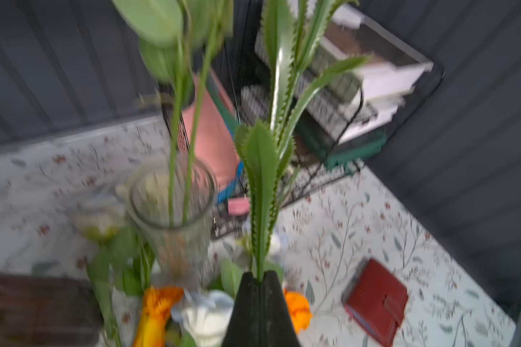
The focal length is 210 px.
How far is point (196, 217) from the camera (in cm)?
18.3
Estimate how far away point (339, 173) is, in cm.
50.9
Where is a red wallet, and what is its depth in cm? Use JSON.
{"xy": [376, 301], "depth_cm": 33.7}
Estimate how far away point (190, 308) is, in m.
0.222
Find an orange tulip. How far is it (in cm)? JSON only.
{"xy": [297, 303], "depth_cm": 28.7}
